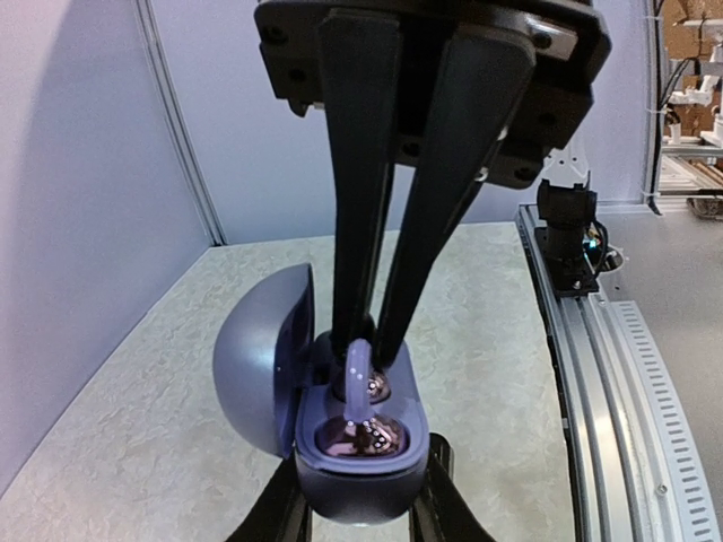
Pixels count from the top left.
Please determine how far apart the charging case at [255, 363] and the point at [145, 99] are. 88.1 centimetres
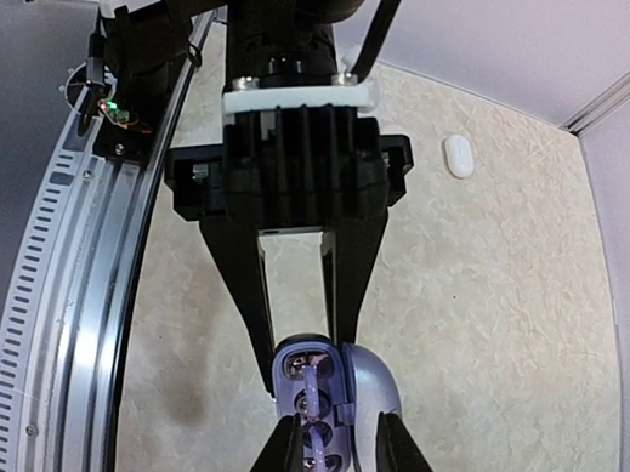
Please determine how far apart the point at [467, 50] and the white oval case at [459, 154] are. 20.0 centimetres
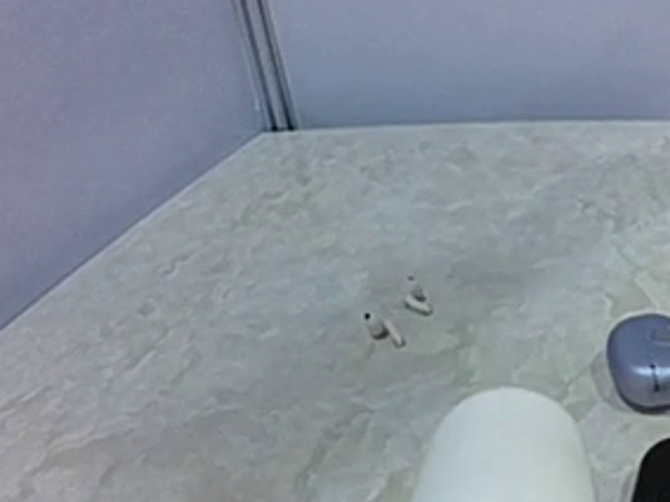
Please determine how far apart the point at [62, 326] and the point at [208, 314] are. 14.0 centimetres
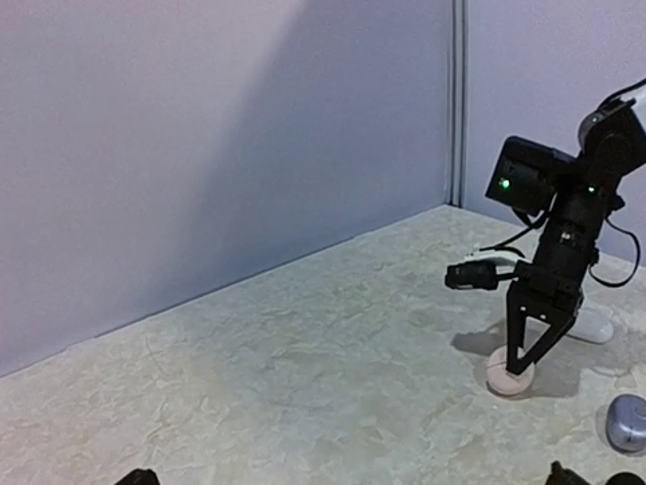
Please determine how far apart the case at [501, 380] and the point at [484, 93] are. 66.8 centimetres
